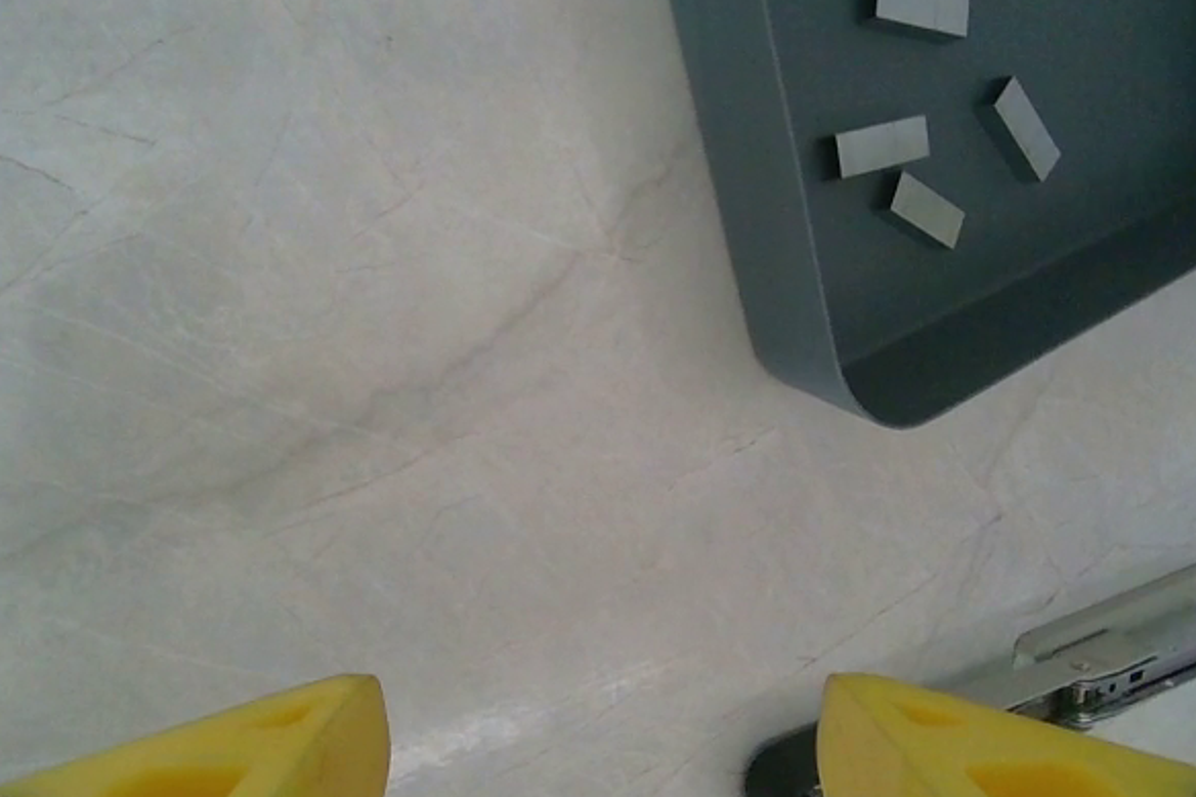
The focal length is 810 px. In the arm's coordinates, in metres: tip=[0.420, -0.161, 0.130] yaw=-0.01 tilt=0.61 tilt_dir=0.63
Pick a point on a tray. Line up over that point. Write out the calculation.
Tray: pixel (1125, 21)
Going straight down, the gripper lands at: (373, 521)
Offset right in the image ≈ 0.270 m
Offset up in the image ≈ 0.153 m
Image right, in the arm's axes = (cos(yaw), sin(yaw)) = (cos(-0.01), sin(-0.01)) = (1.000, -0.010)
Image up, in the arm's axes = (-sin(yaw), cos(yaw)) = (0.010, 1.000)
Move = offset right × image right + offset up × image up = 0.270 × (1.000, -0.010) + 0.153 × (0.010, 1.000) = (0.272, 0.150) m
Target = tip + move = (0.420, -0.161) + (0.272, 0.150) = (0.692, -0.011) m
Length of the move = √(0.272² + 0.150²) = 0.311 m
Lined up before the move (within 0.02 m)? 0.311 ≥ 0.02, so no
